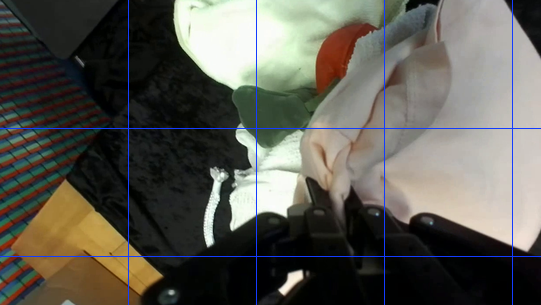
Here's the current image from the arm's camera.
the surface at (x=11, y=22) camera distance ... 120.7 centimeters
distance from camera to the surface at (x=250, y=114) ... 30.6 centimeters
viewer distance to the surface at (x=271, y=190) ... 35.0 centimeters
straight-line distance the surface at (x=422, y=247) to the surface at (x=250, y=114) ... 22.7 centimeters
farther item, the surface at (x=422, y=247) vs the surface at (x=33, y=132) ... the surface at (x=33, y=132)
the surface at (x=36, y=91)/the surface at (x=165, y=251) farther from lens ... the surface at (x=36, y=91)
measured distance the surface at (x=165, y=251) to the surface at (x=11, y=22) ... 122.4 centimeters
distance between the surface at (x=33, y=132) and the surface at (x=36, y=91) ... 19.1 centimeters
